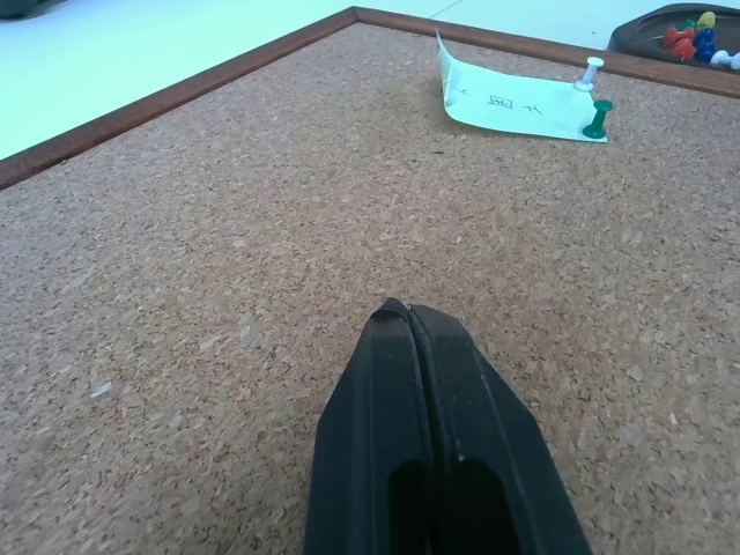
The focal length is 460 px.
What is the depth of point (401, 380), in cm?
7.3
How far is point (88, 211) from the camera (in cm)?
15.2
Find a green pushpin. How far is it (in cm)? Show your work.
Pixel: (597, 120)
Edges: (592, 138), (601, 100)
Size in pixels = sqrt((601 - 592)^2 + (138 - 100)^2) = 39 px
Real size: about 1.4 cm
Distance = focal length * real size / size in pixels = 460 * 1.4 / 39 = 16.5 cm
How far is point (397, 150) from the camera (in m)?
0.168
